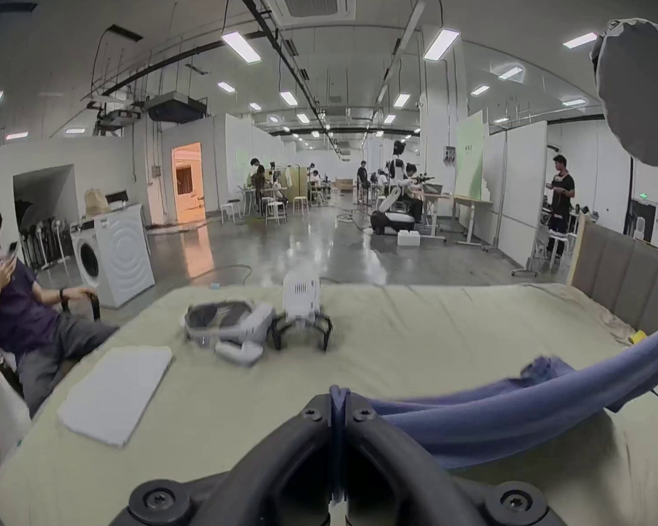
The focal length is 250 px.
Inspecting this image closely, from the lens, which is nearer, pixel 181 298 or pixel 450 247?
pixel 181 298

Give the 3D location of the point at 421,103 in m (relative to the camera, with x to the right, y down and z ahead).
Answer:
(2.152, -3.888, 5.053)

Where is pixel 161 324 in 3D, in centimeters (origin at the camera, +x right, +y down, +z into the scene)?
(-56.6, 19.3, 71.2)

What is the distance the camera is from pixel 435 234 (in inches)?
156.49

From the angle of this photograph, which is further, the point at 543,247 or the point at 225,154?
the point at 225,154

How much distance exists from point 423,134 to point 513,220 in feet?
11.52

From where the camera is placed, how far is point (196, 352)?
0.58m

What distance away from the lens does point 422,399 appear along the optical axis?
429 mm

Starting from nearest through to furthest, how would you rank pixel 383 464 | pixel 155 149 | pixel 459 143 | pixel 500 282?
pixel 383 464 → pixel 500 282 → pixel 459 143 → pixel 155 149

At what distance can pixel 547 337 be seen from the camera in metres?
0.56

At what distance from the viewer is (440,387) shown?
0.46m

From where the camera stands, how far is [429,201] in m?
4.21

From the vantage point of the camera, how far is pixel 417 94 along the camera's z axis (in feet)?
17.99

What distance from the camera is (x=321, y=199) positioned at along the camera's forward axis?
6623mm

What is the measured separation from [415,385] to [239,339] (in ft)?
1.42

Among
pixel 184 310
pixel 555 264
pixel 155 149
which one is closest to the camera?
pixel 184 310

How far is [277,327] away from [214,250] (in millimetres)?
3273

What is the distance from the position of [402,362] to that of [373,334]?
13.4cm

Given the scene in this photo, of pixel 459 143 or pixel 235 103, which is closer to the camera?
pixel 459 143

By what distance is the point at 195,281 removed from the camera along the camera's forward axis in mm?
2347

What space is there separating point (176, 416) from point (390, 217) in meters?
3.74

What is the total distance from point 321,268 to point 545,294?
2.06m

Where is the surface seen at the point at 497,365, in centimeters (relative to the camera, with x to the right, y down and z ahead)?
(41.8, 24.7, 49.6)
